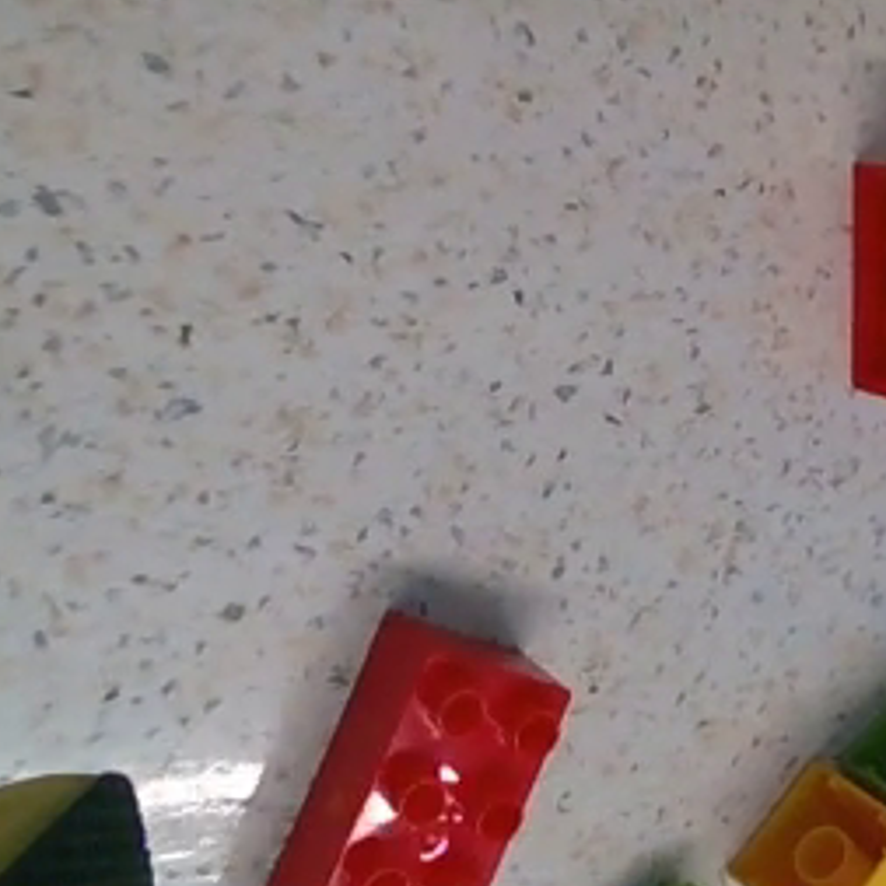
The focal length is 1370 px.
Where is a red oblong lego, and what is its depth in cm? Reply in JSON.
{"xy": [414, 814], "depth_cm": 23.1}
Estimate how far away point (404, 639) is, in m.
0.237
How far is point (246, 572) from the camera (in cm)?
22.9
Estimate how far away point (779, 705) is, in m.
0.295
